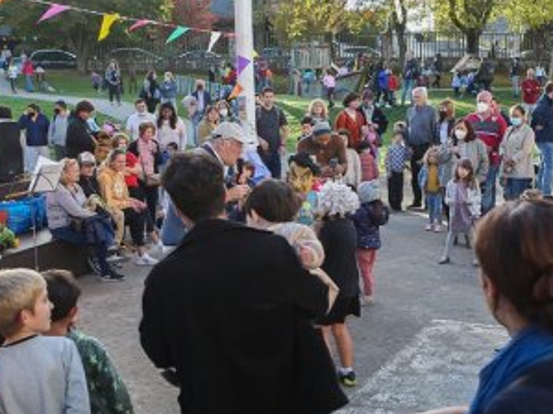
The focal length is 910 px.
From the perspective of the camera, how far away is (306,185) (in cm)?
843

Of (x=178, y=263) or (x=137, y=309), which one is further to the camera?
(x=137, y=309)

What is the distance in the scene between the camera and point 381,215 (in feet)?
28.5

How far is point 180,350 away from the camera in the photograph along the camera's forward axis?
3.32 meters

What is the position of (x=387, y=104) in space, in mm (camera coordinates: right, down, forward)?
(3937, -3631, 32367)

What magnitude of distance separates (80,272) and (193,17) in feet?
161

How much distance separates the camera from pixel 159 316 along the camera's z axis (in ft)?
10.9

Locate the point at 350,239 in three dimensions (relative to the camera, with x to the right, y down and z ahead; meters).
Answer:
(0.57, 0.25, 6.96)

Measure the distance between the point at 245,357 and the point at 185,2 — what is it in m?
56.4

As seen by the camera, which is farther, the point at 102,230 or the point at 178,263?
the point at 102,230

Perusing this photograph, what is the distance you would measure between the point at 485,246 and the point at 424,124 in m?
13.4

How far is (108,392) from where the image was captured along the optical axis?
3894 millimetres

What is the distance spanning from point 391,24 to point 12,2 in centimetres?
1925

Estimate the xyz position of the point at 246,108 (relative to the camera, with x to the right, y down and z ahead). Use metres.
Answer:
(-0.41, -1.36, 12.63)

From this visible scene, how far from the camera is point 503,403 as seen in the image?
1.76 metres

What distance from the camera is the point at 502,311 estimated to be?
6.67 feet

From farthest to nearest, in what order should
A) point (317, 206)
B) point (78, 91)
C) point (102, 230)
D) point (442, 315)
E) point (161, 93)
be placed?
point (78, 91) > point (161, 93) > point (102, 230) > point (442, 315) > point (317, 206)

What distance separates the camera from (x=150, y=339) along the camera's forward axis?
3.37m

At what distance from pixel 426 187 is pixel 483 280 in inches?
438

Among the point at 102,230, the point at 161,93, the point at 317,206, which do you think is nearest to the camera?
the point at 317,206

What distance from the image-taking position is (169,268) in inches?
129

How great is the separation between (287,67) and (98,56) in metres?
11.9

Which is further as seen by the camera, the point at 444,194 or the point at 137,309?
the point at 444,194
